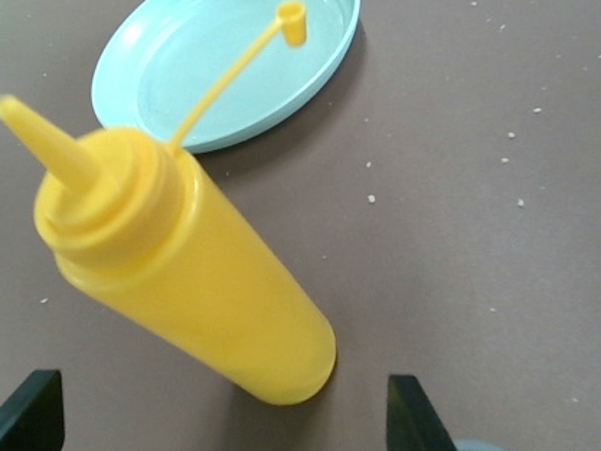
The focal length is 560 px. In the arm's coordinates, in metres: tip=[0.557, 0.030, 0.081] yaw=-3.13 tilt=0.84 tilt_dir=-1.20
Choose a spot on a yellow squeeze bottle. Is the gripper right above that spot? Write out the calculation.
Yellow squeeze bottle: at (179, 270)
Going straight down, the gripper lands at: (320, 449)
Offset right in the picture ≈ 0.003 m
Offset up in the picture ≈ 0.018 m
Picture right, in the arm's axes = (cos(yaw), sin(yaw)) = (cos(-3.13), sin(-3.13)) = (-1.000, -0.012)
Picture up, in the arm's axes = (-sin(yaw), cos(yaw)) = (0.012, -1.000)
Move = offset right * picture right + offset up * picture up = 0.003 * (-1.000, -0.012) + 0.018 * (0.012, -1.000) = (-0.003, -0.018) m
Target = tip + move = (0.557, 0.030) + (-0.003, -0.018) = (0.554, 0.012) m
Distance to move = sqrt((-0.003)^2 + (-0.018)^2) = 0.018 m
Lined up (within 0.02 m)? 0.018 < 0.02, so yes
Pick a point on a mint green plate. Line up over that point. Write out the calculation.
Mint green plate: at (222, 38)
Going straight down, the gripper lands at: (320, 449)
Offset right in the picture ≈ -0.054 m
Offset up in the picture ≈ 0.288 m
Picture right, in the arm's axes = (cos(yaw), sin(yaw)) = (cos(-3.13), sin(-3.13)) = (-1.000, -0.012)
Picture up, in the arm's axes = (-sin(yaw), cos(yaw)) = (0.012, -1.000)
Move = offset right * picture right + offset up * picture up = -0.054 * (-1.000, -0.012) + 0.288 * (0.012, -1.000) = (0.057, -0.287) m
Target = tip + move = (0.557, 0.030) + (0.057, -0.287) = (0.614, -0.257) m
Distance to move = sqrt(0.057^2 + (-0.287)^2) = 0.293 m
Lined up before the move (within 0.02 m)? 0.293 >= 0.02, so no
